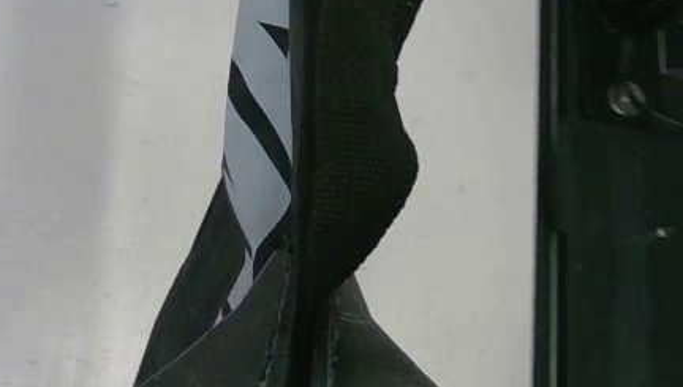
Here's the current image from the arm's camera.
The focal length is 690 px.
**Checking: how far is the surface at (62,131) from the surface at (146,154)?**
5.3 cm

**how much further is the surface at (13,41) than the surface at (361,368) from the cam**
34.9 cm

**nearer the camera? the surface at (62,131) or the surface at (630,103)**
the surface at (62,131)

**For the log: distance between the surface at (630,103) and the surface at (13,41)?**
44.2 cm

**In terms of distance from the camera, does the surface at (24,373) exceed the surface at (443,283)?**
no

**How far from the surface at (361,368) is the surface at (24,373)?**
36.6 cm

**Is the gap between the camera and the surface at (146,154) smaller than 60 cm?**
yes

